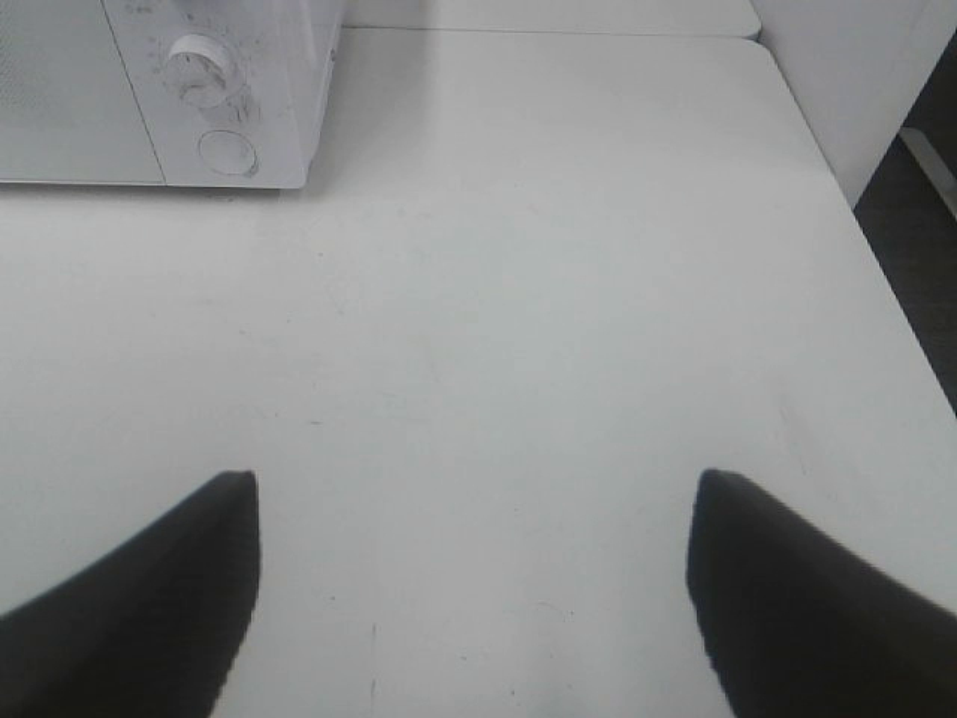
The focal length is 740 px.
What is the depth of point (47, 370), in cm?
42.8
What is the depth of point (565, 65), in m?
0.657
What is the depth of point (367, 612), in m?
0.348
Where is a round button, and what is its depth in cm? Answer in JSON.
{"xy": [228, 153], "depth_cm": 48.8}
